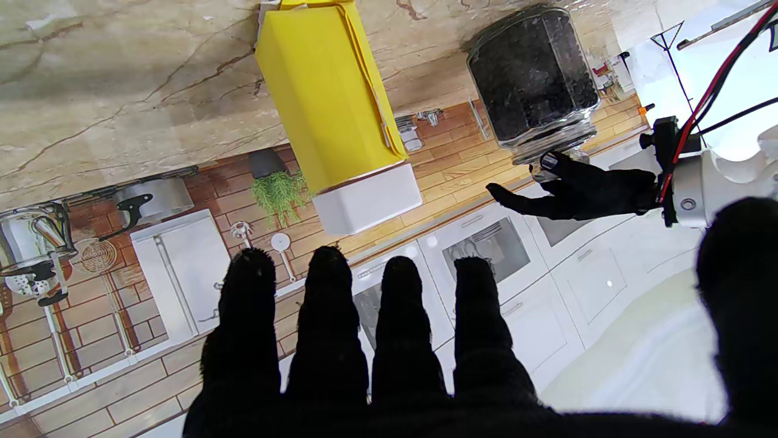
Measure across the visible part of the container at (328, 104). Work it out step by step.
True size: about 7.1 cm
Opposite edges: (284, 129), (386, 94)
Size in the image = sqrt((386 - 284)^2 + (129 - 94)^2) = 108 px
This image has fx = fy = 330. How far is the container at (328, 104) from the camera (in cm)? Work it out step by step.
Distance from the camera = focal length * true size / size in the image = 330 * 7.1 / 108 = 21.7 cm
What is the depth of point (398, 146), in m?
0.212
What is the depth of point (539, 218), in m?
0.857
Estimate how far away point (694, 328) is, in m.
0.989
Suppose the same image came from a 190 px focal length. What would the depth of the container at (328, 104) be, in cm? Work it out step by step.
Distance from the camera = focal length * true size / size in the image = 190 * 7.1 / 108 = 12.5 cm
